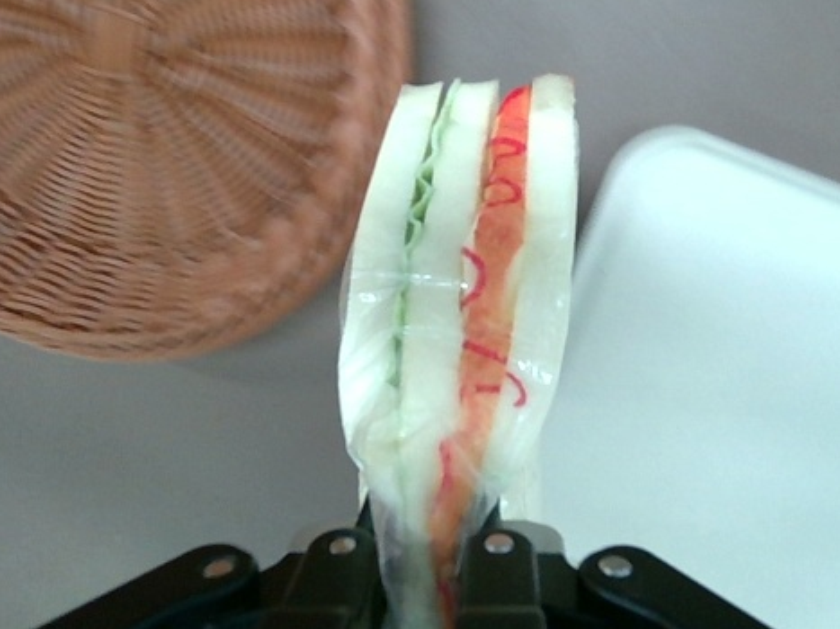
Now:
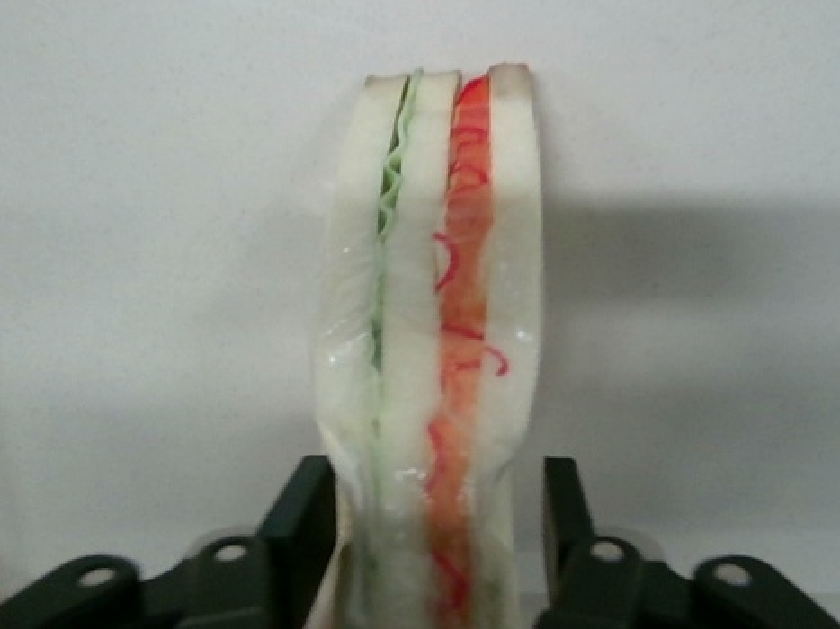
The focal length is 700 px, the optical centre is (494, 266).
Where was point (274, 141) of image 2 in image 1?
[769, 353]
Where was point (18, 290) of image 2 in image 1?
[588, 372]
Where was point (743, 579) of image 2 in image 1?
on the gripper
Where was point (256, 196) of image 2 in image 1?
[744, 376]
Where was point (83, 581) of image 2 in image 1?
on the gripper
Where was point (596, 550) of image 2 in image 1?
on the gripper
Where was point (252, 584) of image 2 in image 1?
on the gripper
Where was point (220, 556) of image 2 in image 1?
on the gripper
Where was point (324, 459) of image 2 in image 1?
on the gripper
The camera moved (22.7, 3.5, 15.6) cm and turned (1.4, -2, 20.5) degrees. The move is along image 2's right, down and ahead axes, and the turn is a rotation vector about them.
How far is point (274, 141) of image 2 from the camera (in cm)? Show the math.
In image 1: (769, 353)
Lens distortion: small
With the camera's turn undone = (769, 353) rotated by (-1.4, 2, -20.5) degrees = (814, 263)
Parallax in x = 814 - 274 = 540 px
Pixels from centre = 814 - 494 = 320 px
Depth = (focal length · move right - pixels from centre · move ahead) / parallax = (700 · 22.7 - 320 · 15.6) / 540 = (15890 - 4992) / 540 = 10898 / 540 = 20.2 cm
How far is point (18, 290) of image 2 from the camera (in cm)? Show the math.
In image 1: (588, 372)
Lens distortion: small
With the camera's turn undone = (588, 372) rotated by (-1.4, 2, -20.5) degrees = (647, 345)
Parallax in x = 647 - 18 = 629 px
Pixels from centre = 647 - 494 = 153 px
Depth = (focal length · move right - pixels from centre · move ahead) / parallax = (700 · 22.7 - 153 · 15.6) / 629 = (15890 - 2386.8) / 629 = 13503.2 / 629 = 21.5 cm
